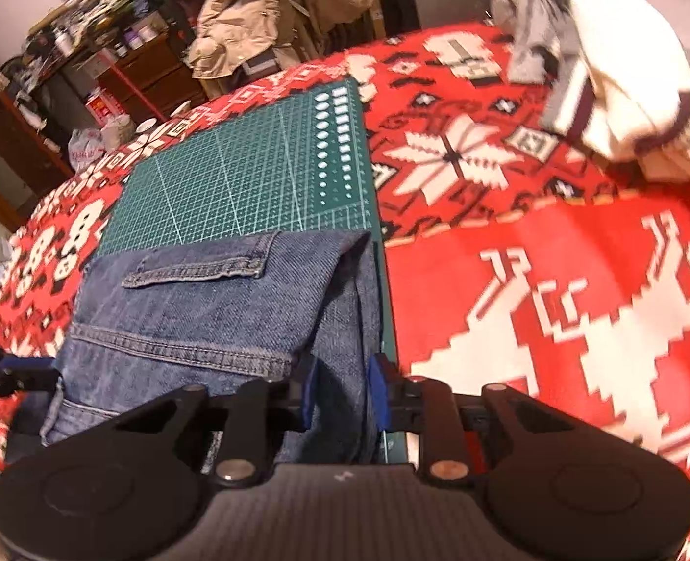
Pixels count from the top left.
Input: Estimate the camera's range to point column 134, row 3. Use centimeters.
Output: It's 110.5 centimeters away.
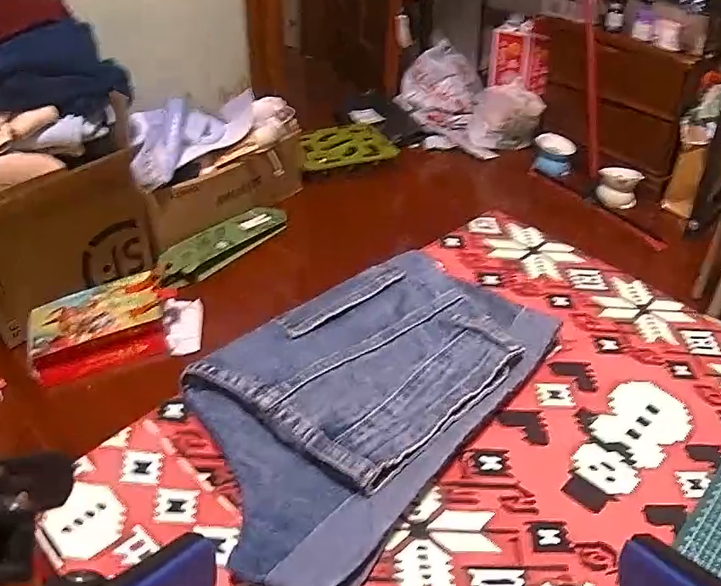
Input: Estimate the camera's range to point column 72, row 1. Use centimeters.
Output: It's 137.9 centimeters away.
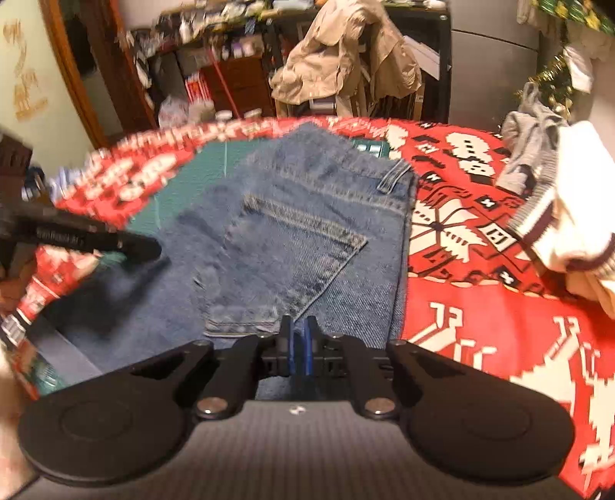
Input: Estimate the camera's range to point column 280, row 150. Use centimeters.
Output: It's 28.9 centimeters away.
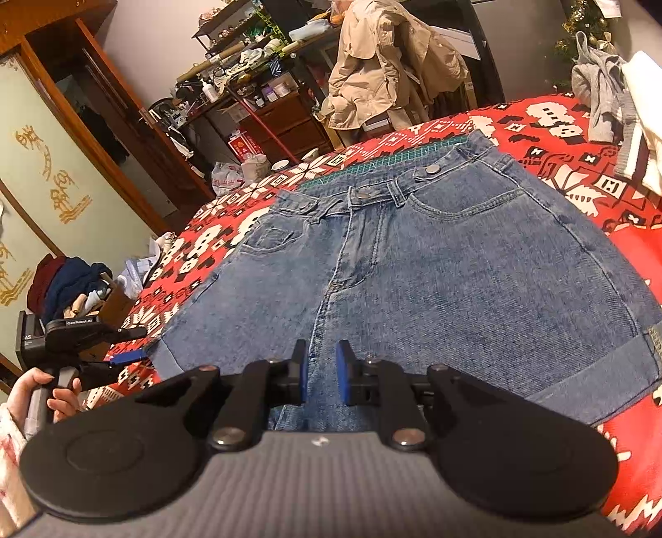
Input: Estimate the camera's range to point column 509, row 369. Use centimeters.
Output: It's 14.5 centimeters away.
